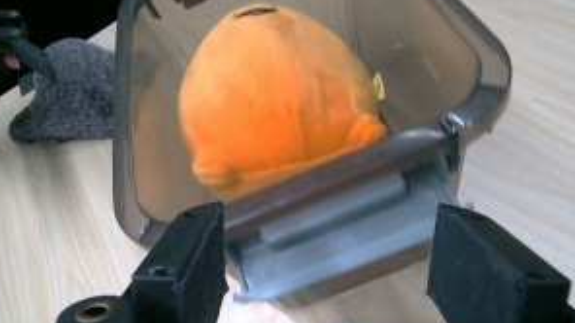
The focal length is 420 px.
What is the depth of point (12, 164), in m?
0.456
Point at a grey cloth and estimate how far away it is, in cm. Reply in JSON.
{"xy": [68, 111], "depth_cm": 42.3}
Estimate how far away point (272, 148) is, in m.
0.223
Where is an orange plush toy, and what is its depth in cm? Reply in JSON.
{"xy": [276, 94], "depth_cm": 22.3}
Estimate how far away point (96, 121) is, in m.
0.422
